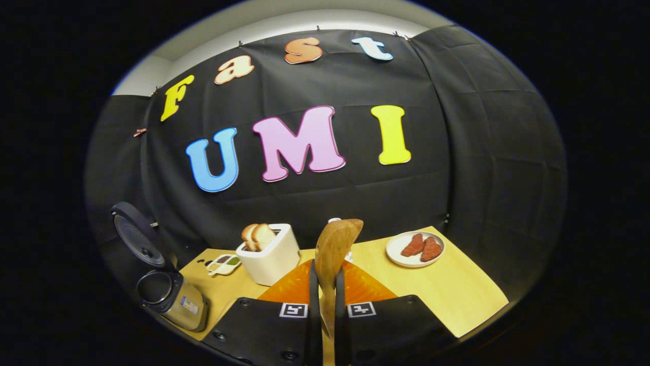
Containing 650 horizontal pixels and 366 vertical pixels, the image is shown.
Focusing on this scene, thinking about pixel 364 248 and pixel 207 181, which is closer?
pixel 364 248

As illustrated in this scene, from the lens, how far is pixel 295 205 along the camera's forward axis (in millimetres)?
711

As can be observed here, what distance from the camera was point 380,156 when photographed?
26.95 inches

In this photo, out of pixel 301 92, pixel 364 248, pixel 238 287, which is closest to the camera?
pixel 238 287

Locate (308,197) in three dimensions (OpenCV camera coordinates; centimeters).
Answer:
(-7.2, 7.0, 70.6)

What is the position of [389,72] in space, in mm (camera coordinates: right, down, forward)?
(344, -671, 635)

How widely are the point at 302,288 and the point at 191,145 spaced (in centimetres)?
95.5

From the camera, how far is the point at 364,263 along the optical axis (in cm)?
47.4

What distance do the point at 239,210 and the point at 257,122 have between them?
0.48m

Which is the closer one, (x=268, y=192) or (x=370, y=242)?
(x=370, y=242)

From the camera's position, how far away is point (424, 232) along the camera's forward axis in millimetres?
501

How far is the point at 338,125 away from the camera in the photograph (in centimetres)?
66.6

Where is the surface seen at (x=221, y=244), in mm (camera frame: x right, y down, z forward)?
(-589, 390, 731)

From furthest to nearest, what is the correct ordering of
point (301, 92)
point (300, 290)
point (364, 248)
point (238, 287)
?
point (301, 92), point (364, 248), point (238, 287), point (300, 290)

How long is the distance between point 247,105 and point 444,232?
4.330 feet

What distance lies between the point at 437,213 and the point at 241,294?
978mm

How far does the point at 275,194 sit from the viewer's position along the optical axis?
0.70 meters

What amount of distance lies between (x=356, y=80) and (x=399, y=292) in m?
0.95

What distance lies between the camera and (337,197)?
0.70 m

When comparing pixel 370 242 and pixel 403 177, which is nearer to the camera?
pixel 370 242

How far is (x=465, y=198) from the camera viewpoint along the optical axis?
2.046 ft

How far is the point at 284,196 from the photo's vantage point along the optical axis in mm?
706

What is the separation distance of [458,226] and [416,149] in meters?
0.55
